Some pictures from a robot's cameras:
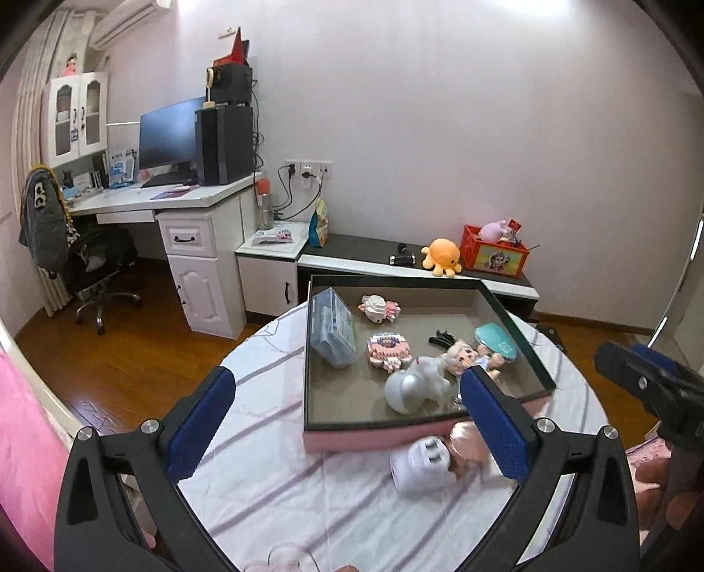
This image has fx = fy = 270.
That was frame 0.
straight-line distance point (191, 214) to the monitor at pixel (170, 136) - 694 millimetres
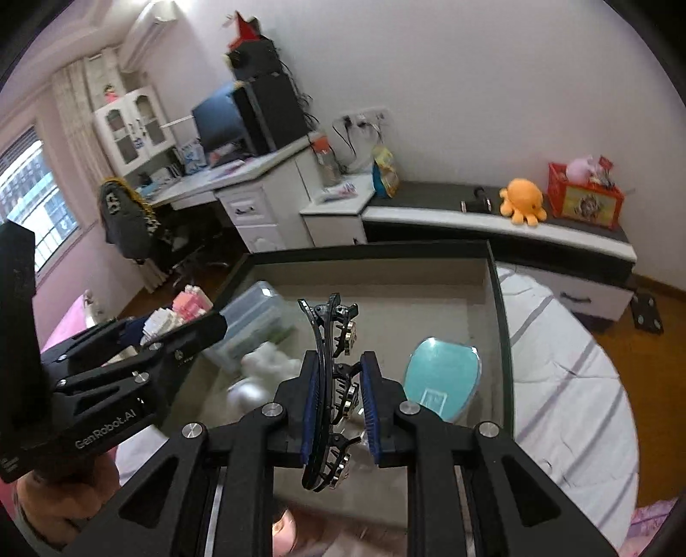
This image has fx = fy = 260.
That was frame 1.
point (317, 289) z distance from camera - 312 millimetres
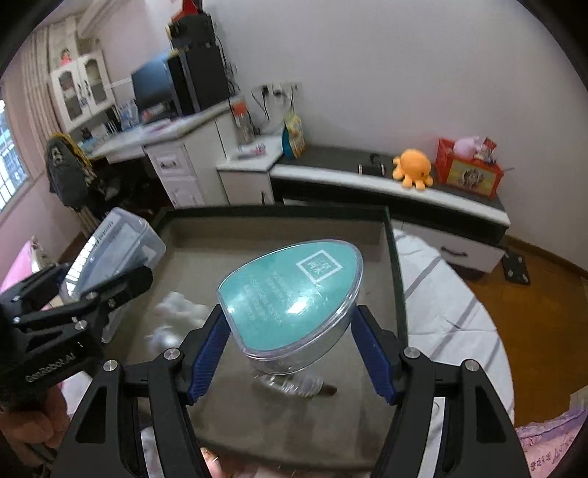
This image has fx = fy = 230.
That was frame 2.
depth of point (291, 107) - 1046 millimetres
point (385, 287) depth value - 196 millimetres
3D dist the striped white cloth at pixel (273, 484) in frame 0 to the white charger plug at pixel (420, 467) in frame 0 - 131 millimetres
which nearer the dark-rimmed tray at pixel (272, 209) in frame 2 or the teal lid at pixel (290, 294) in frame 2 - the teal lid
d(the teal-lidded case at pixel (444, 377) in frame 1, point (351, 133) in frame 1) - 1298 millimetres
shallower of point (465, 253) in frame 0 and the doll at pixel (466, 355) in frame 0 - the doll at pixel (466, 355) in frame 0
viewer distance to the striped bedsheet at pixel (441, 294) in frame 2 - 203 millimetres
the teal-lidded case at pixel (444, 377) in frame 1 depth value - 162 millimetres
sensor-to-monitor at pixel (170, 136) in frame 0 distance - 1103 millimetres
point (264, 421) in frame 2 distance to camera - 149 millimetres
